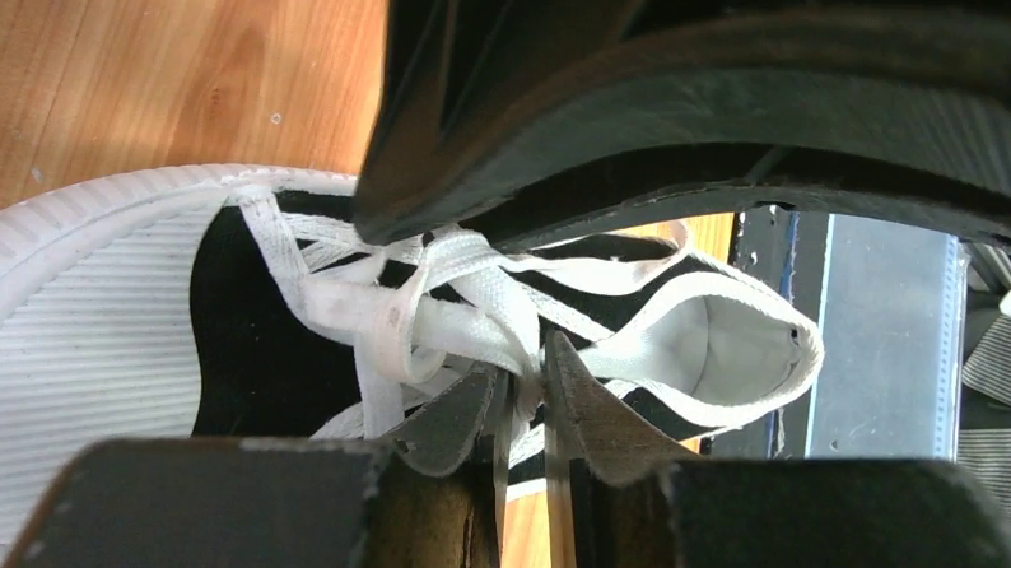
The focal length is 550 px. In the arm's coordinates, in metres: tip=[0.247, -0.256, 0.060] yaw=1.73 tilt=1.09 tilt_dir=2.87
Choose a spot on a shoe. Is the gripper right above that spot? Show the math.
Shoe: at (200, 312)
Where the gripper would land: (431, 331)
Error right in the image: about -0.076 m
Error up in the image: about 0.007 m
Image right, in the arm's axes = (cos(yaw), sin(yaw)) = (cos(1.73), sin(1.73)) = (-0.159, 0.987)
Image up, in the arm's axes = (-sin(yaw), cos(yaw)) = (-0.987, -0.159)
Move = error right * image right + error up * image up = -0.076 * (-0.159, 0.987) + 0.007 * (-0.987, -0.159) = (0.005, -0.076) m
Target = tip + move = (0.247, -0.256) + (0.005, -0.076) = (0.252, -0.332) m
Distance to move = sqrt(0.005^2 + (-0.076)^2) = 0.076 m
Lined up (within 0.02 m)? 0.076 >= 0.02, so no
